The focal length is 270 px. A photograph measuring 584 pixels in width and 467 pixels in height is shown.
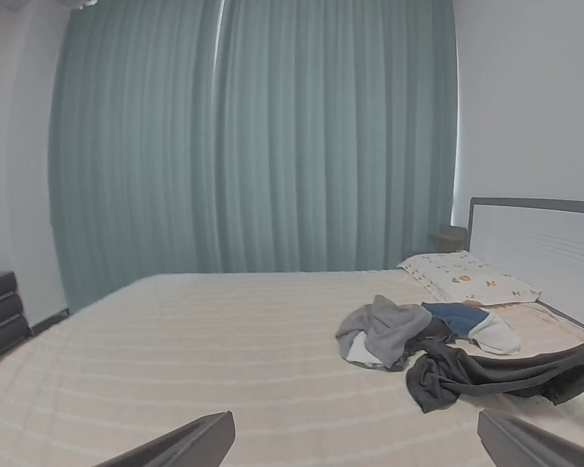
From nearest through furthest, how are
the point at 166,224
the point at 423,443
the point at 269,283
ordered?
the point at 423,443 → the point at 269,283 → the point at 166,224

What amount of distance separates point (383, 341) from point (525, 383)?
32.1cm

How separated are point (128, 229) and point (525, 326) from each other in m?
2.498

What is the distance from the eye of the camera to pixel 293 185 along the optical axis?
1.819 meters

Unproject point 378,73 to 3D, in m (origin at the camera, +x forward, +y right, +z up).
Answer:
(1.674, 0.538, 1.132)

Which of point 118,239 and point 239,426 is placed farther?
point 118,239

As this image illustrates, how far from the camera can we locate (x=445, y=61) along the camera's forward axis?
5.251ft

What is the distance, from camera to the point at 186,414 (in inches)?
17.61

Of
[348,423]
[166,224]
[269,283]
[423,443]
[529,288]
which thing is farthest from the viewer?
[166,224]

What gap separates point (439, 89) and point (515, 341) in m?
1.812

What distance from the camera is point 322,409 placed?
0.441 m

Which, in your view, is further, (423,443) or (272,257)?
(272,257)

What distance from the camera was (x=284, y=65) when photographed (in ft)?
5.722

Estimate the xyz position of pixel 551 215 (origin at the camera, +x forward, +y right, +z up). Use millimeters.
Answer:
(735, 988, 124)

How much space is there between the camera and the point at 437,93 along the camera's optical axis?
1.651m

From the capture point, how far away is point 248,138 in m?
1.826

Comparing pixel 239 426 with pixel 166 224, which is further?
pixel 166 224

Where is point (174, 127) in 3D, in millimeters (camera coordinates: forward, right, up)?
(1873, -853, 768)

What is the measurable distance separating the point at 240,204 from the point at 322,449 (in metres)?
1.678

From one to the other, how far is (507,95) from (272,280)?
5.230 feet

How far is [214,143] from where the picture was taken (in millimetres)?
1847

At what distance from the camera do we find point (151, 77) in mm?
1858

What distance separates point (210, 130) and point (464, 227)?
5.996 feet
